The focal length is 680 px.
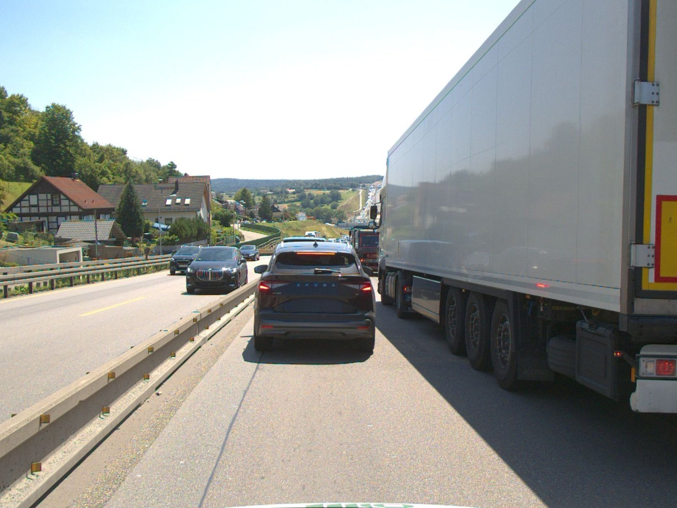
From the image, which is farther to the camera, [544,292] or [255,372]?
[255,372]

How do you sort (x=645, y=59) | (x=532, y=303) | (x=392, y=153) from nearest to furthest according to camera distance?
1. (x=645, y=59)
2. (x=532, y=303)
3. (x=392, y=153)

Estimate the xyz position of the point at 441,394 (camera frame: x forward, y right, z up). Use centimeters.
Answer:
(731, 110, -143)

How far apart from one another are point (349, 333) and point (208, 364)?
6.37 feet

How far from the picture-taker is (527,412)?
656cm

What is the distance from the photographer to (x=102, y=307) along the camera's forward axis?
60.2 ft

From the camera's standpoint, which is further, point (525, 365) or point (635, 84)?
point (525, 365)

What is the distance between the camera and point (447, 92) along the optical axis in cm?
1082

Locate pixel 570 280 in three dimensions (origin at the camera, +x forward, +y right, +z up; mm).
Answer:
(5767, 1942, -215)

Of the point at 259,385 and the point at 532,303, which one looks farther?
the point at 259,385

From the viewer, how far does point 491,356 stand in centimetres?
838

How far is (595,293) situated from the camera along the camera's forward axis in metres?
5.35

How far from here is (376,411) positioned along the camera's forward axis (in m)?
6.55

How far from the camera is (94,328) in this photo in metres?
13.5

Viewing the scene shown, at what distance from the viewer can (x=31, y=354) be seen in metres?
10.0

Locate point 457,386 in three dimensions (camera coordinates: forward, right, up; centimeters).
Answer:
(779, 134, -143)

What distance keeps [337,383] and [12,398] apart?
349 cm

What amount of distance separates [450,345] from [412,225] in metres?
3.45

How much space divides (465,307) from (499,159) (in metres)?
2.78

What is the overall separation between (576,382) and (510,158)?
2.35 meters

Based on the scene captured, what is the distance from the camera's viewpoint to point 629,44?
4718mm

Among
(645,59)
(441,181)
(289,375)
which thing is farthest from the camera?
(441,181)

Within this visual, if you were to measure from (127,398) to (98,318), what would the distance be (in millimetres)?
9635
